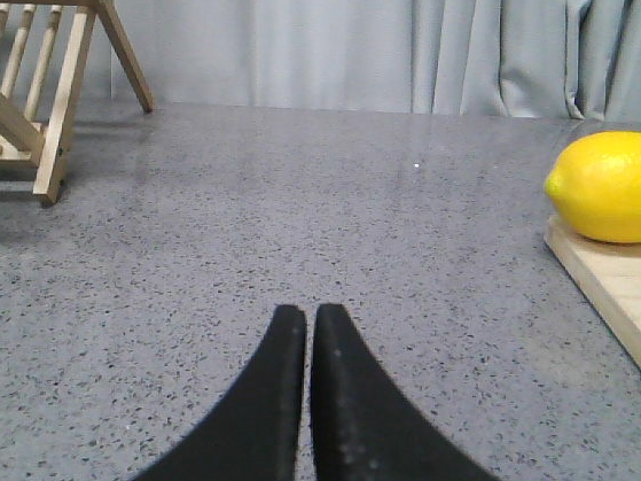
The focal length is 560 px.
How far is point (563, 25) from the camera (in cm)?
64.4
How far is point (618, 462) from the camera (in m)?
0.213
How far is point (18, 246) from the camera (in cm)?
35.5
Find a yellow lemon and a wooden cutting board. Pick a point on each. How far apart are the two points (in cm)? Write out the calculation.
Yellow lemon: pixel (612, 183), depth ≈ 30.5 cm
Wooden cutting board: pixel (627, 281), depth ≈ 29.6 cm
Gap across the image ≈ 5.1 cm
Depth gap = 30.5 - 29.6 = 0.9 cm
Distance = √(gap across the image² + depth gap²) = √(5.1² + 0.9²) = 5.2 cm
